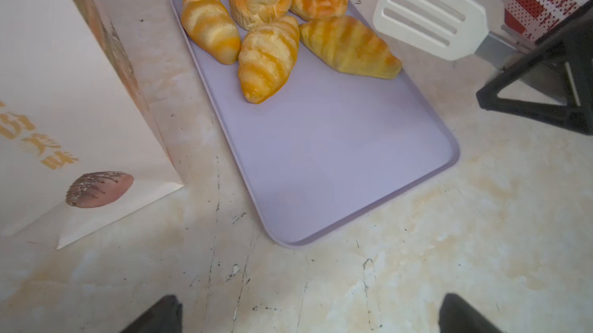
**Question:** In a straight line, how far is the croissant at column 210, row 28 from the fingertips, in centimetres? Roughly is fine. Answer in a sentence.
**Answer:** The croissant at column 210, row 28 is located 32cm from the end effector's fingertips.

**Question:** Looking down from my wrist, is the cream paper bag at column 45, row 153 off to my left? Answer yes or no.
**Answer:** yes

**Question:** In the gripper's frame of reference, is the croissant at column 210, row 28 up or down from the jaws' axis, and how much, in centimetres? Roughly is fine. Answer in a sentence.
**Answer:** For the arm to point straight at the croissant at column 210, row 28, its up/down shift in the gripper's frame is 8cm up.

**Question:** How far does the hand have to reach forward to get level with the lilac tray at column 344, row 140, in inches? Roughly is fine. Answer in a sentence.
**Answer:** Along the tool axis, the lilac tray at column 344, row 140 sits beyond the tool tip by 9in.

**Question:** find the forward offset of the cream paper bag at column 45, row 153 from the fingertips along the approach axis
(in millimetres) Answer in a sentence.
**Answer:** Along the gripper's pointing direction, the cream paper bag at column 45, row 153 lies ahead of the fingertips by 78mm.

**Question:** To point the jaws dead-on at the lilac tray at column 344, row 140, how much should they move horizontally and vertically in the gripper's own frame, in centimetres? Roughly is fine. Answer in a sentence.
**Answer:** The sideways and vertical offset from the gripper's axis to the lilac tray at column 344, row 140 is 5cm right and 4cm down.

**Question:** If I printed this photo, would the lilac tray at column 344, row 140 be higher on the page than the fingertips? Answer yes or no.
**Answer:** Yes.

